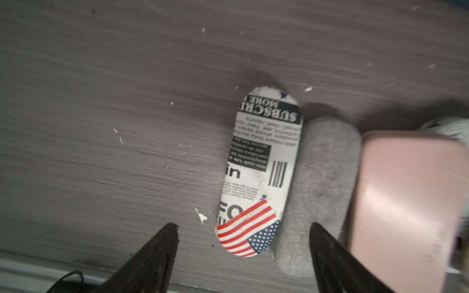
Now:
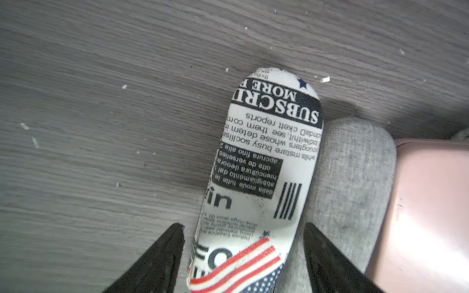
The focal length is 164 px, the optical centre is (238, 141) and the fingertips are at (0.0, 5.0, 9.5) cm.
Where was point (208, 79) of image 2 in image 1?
[224, 94]
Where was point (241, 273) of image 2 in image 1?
[249, 224]
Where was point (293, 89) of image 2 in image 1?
[276, 100]
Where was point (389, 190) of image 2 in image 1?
[356, 169]
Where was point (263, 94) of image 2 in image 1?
[256, 104]
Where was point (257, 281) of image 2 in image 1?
[260, 231]
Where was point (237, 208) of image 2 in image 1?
[243, 178]
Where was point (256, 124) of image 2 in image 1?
[253, 123]
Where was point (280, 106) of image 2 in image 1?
[267, 111]
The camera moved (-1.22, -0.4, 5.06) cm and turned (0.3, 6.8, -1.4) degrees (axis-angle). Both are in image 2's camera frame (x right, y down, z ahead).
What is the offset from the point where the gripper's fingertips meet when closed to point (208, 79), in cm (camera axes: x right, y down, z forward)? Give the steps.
Same point in image 1: (224, 94)
Lens distortion: small
Corrected for the turn = (224, 94) rotated by (-0.3, -6.8, 1.4) degrees = (205, 94)
Shift in y = 94 - 79 = 15 px
Pixels from centre = 94 - 141 = -47 px
Depth = (focal length * move down - pixels from centre * move ahead) / shift = (164 * (-0.4) - (-47) * 5.06) / 15 = (-65.6 - (-237.82)) / 15 = 172.22 / 15 = 11.5 cm
Right of the camera: about -2.1 cm
Down from the camera: about -4.1 cm
Offset = (right, down, depth) - fingertips = (-2.1, -4.1, 11.5) - (0.0, 5.0, 9.5) = (-2.1, -9.1, 2.0) cm
Is that point where the fingertips would close? no
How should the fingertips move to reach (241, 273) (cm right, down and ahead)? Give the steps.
Same point in image 1: (249, 224)
Lens distortion: small
Corrected for the turn = (249, 224) rotated by (-0.3, -6.8, 1.4) degrees = (227, 225)
Shift in y = 225 - 273 = -48 px
Pixels from centre = 225 - 141 = 84 px
Depth = (focal length * move down - pixels from centre * move ahead) / shift = (164 * (-0.4) - 84 * 5.06) / (-48) = (-65.6 - 425.04) / (-48) = -490.64 / (-48) = 10.2 cm
Right of the camera: about 0.1 cm
Down from the camera: about 7.7 cm
Offset = (right, down, depth) - fingertips = (0.1, 7.7, 10.2) - (0.0, 5.0, 9.5) = (0.1, 2.7, 0.7) cm
Is that point where the fingertips would close? no
